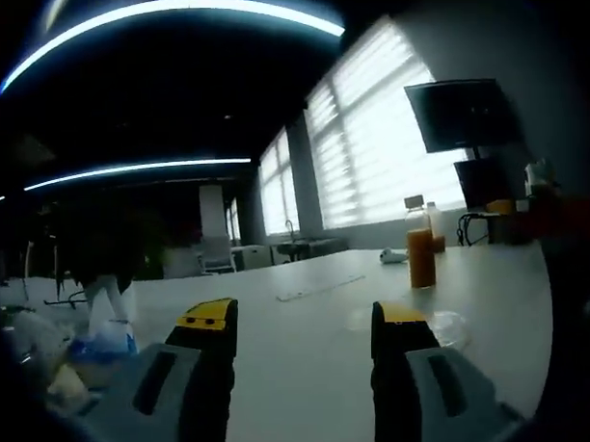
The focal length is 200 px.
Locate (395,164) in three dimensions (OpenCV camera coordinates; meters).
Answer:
(0.829, -0.465, 1.488)

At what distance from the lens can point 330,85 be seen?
207.6cm

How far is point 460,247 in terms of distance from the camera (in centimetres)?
66.2

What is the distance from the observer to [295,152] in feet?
9.92

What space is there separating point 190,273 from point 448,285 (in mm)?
2692

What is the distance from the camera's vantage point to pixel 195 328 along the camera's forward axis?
7.8 centimetres

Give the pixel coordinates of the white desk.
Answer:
(302, 311)

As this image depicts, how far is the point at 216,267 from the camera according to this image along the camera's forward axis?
2.90 m

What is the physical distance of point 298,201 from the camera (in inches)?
119.97

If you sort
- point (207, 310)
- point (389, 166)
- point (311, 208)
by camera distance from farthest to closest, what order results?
1. point (311, 208)
2. point (389, 166)
3. point (207, 310)

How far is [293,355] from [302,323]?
11.9cm

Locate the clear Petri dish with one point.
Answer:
(437, 327)

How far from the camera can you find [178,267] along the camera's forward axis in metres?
2.28

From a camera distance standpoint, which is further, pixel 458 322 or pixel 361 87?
pixel 361 87

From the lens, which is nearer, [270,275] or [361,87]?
[270,275]

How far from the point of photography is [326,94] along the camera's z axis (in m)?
2.17

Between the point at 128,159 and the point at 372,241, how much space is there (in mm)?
4301

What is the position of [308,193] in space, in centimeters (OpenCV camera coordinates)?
(17.9, -38.5, 278.6)

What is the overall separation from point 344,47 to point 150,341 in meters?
2.83
